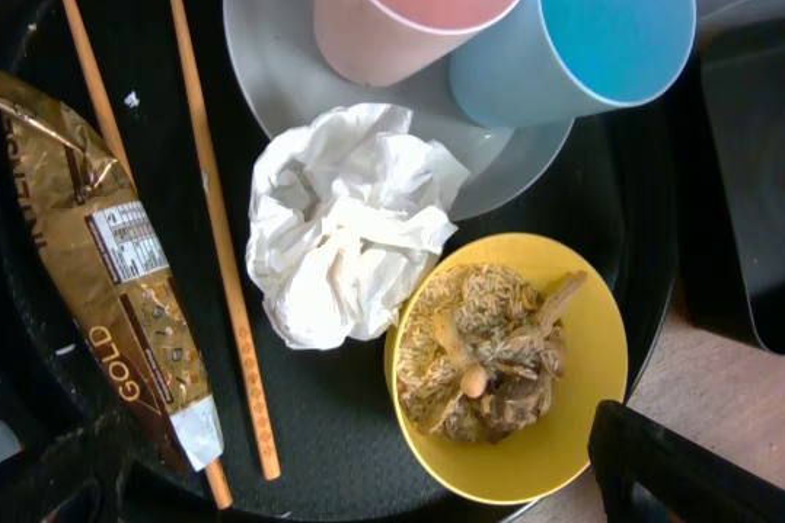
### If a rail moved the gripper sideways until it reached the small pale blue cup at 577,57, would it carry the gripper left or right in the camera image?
right

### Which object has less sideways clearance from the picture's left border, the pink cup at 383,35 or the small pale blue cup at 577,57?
the pink cup

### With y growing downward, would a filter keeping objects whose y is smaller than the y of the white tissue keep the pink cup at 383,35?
yes

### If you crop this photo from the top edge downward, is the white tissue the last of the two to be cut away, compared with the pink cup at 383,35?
yes

